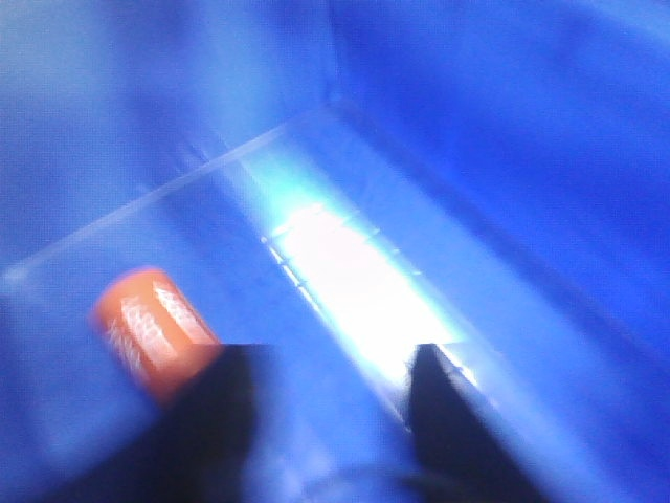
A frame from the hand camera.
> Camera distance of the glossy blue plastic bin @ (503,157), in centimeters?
28 cm
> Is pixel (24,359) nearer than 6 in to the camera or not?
nope
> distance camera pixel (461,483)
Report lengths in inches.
3 in
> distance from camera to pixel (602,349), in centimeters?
28 cm
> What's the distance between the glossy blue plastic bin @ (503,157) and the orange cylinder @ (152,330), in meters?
0.21 m
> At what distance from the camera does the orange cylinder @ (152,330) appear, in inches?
10 in
